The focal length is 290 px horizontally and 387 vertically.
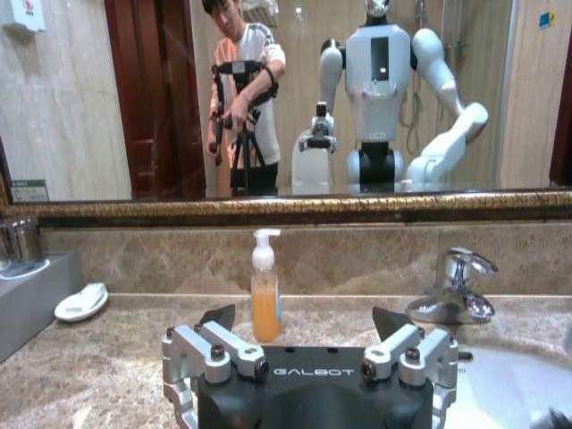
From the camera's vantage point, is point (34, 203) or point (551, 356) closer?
point (551, 356)

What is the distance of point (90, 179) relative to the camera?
1026 millimetres

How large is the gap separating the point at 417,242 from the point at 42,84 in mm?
1086

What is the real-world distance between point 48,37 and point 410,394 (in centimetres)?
119.6

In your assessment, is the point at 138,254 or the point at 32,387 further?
the point at 138,254

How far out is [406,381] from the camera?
116mm

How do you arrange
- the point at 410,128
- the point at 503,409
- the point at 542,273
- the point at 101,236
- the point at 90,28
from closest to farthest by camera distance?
the point at 503,409
the point at 542,273
the point at 101,236
the point at 90,28
the point at 410,128

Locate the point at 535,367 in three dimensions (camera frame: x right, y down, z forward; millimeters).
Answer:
(403, 184, 468)

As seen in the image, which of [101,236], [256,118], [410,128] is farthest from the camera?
[410,128]

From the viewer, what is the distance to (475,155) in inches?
92.90

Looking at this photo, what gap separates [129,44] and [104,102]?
79.2 centimetres

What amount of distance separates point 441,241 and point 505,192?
0.14 m

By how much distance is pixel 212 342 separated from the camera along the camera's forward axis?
14.1 cm

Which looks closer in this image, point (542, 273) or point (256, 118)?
point (542, 273)

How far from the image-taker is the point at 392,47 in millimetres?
1158

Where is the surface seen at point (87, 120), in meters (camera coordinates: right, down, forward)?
(-0.705, -0.255, 1.010)

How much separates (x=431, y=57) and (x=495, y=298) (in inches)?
33.09

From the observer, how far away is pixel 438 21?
2410mm

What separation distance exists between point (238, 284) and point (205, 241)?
0.10 metres

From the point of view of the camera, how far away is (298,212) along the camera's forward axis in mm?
601

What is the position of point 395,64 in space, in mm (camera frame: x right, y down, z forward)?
(430, -459, 1158)

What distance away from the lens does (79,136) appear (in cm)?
98.1

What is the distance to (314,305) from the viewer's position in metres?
0.61
